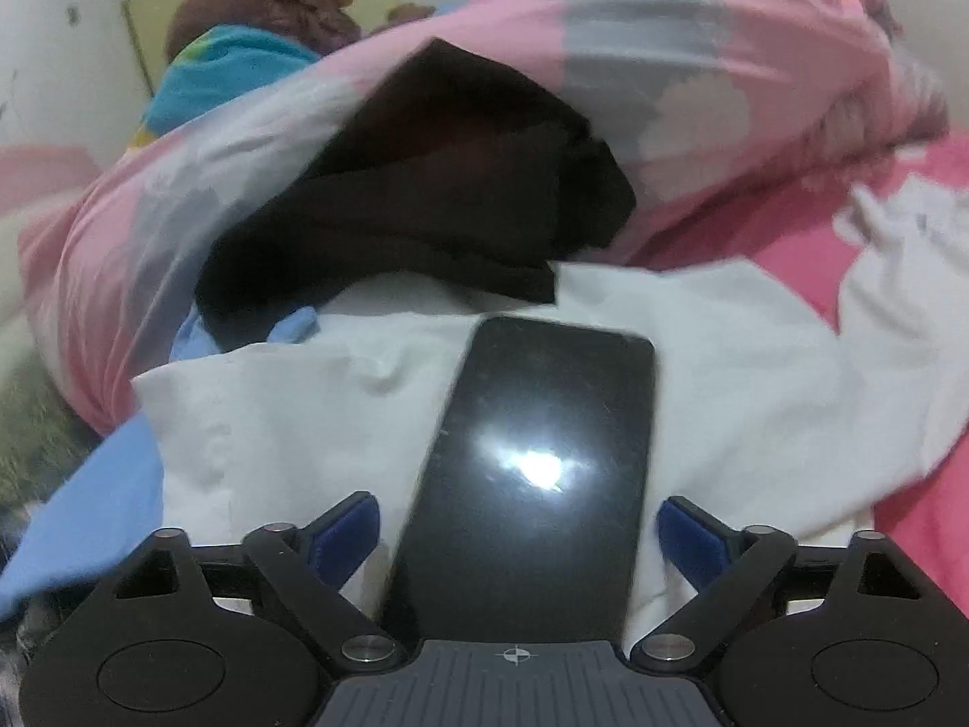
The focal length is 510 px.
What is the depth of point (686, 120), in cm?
36.0
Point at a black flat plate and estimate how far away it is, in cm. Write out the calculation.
Location: (537, 465)
Edge pixels: (423, 475), (640, 511)
Size in pixels = √((640 - 423)² + (511 - 475)²) = 220 px
Physical size ≈ 7.5 cm
Distance from the camera = focal length · physical size / size in pixels = 510 · 7.5 / 220 = 17.4 cm
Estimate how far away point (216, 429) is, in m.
0.16
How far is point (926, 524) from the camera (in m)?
0.18
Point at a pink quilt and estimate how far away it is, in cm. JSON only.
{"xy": [653, 37], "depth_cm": 32.5}
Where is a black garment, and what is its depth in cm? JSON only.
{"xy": [435, 207], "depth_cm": 27.2}
